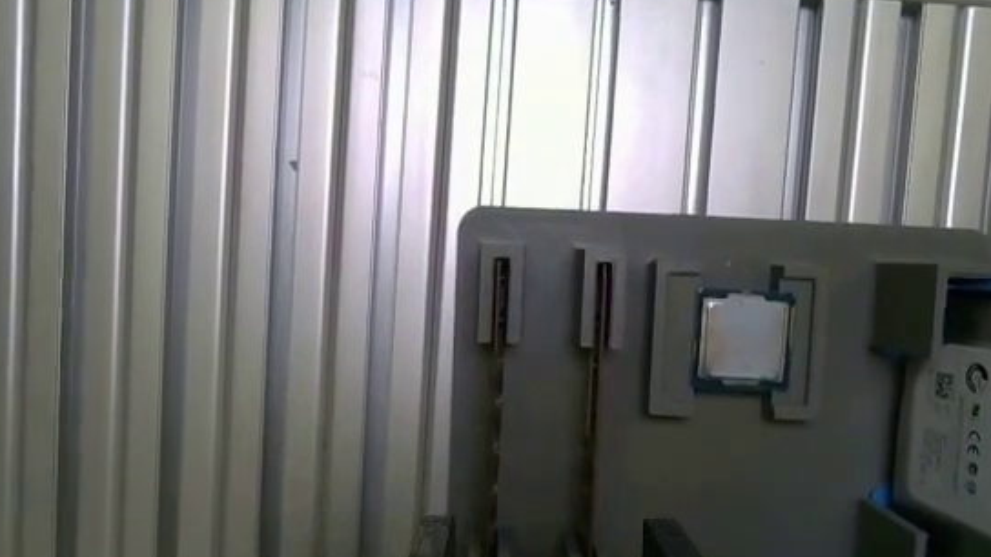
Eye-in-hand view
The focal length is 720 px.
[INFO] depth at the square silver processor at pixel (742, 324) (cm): 26
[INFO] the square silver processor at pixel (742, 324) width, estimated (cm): 3
